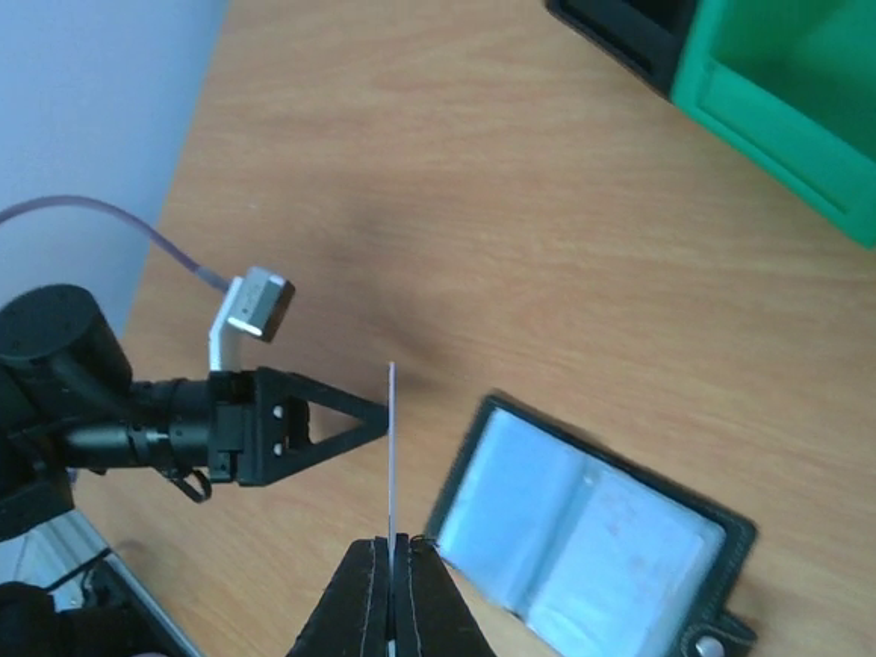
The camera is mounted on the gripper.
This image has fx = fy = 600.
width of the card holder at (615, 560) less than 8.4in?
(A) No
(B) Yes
(B) Yes

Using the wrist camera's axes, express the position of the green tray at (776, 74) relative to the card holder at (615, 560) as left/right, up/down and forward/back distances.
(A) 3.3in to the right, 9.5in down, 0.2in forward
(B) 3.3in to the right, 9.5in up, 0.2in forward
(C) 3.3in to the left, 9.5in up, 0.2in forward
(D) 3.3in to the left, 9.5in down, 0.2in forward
(B) 3.3in to the right, 9.5in up, 0.2in forward

